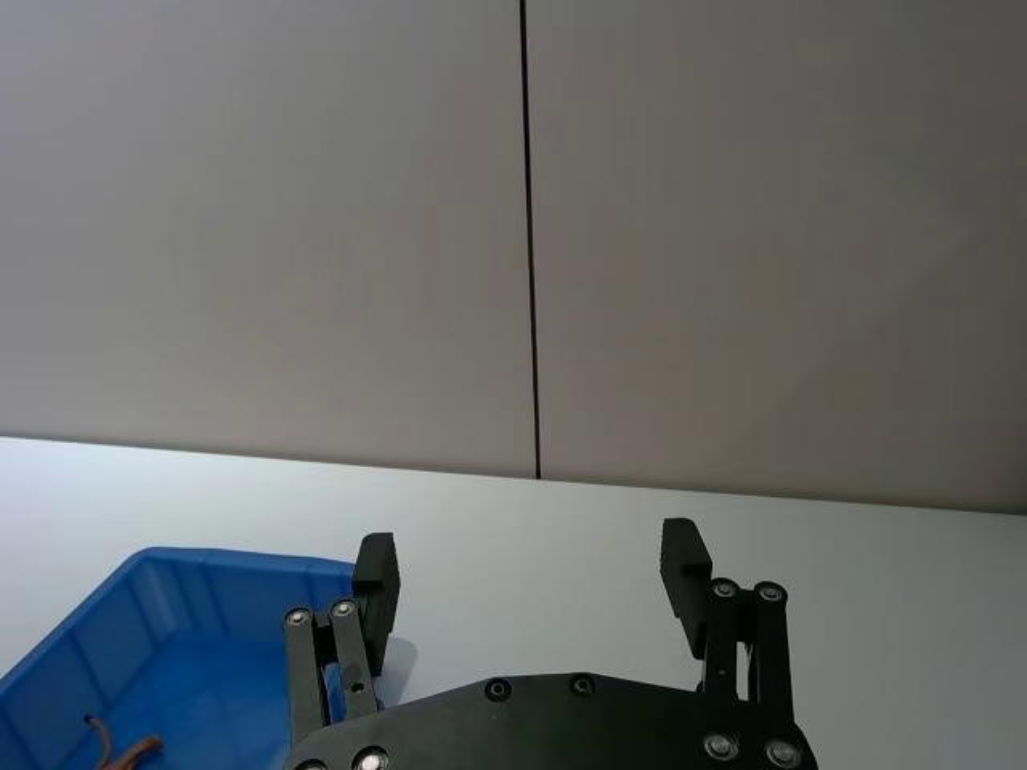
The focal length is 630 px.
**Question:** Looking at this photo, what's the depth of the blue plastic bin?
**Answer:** Somewhere near 43.5 cm.

